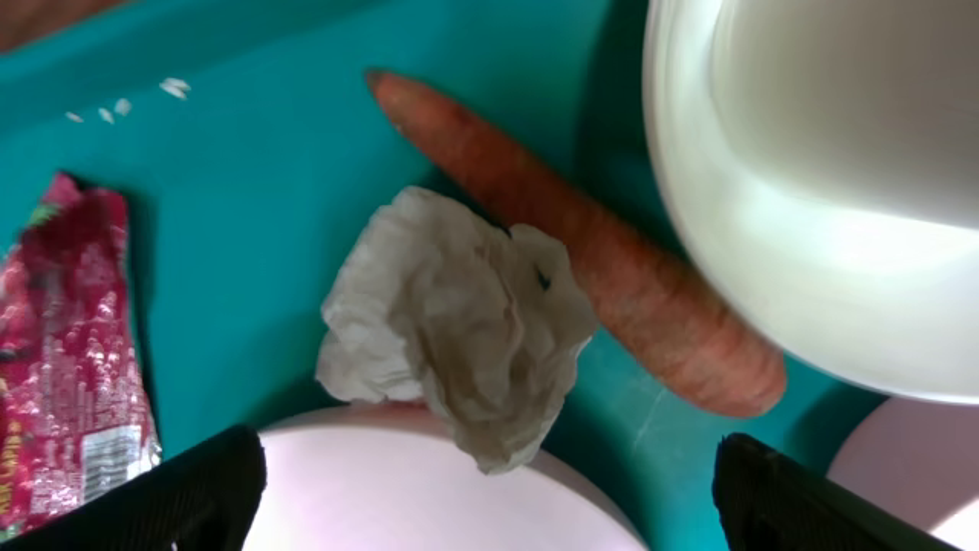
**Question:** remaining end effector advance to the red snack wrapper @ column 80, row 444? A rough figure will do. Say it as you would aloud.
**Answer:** Fifty-eight millimetres.

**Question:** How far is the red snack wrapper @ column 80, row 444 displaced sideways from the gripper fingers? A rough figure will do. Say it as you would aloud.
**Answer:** Left: one hundred forty-four millimetres.

